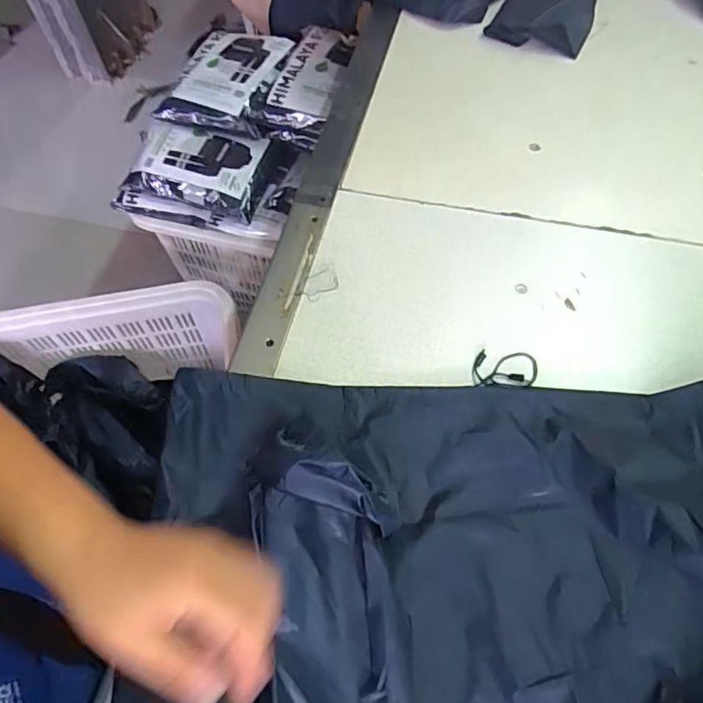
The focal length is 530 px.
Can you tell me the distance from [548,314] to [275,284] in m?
0.306

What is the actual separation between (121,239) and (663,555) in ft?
6.213

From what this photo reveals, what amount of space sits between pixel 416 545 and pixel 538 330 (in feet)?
0.872

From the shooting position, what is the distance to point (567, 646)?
39.9cm

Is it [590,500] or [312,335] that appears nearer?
[590,500]

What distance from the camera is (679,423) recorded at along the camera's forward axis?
19.04 inches

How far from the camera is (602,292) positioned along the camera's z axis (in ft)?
1.968

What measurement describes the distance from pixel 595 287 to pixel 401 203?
0.254 meters

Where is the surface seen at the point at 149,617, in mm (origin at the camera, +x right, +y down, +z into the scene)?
(-111, 146, 291)

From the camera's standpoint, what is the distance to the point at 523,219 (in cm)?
66.1

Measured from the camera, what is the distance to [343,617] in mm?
387

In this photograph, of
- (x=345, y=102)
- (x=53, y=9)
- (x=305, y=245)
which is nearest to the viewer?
(x=305, y=245)

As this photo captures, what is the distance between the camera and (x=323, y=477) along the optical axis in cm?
38.5

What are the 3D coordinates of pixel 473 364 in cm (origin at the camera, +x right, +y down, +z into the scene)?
(12.5, 1.3, 54.4)

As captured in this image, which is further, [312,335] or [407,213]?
[407,213]

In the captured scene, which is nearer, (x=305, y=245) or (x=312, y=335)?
(x=312, y=335)

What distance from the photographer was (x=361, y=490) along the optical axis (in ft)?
1.304

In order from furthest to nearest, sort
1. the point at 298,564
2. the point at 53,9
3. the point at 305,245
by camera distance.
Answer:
the point at 53,9 > the point at 305,245 > the point at 298,564

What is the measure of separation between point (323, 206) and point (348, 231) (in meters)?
0.055

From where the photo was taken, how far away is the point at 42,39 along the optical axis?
2.138 metres

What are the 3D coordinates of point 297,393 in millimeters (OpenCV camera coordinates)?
(-52, 41, 513)

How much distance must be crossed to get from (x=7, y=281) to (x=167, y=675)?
2188 millimetres

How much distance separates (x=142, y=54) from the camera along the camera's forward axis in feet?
7.255
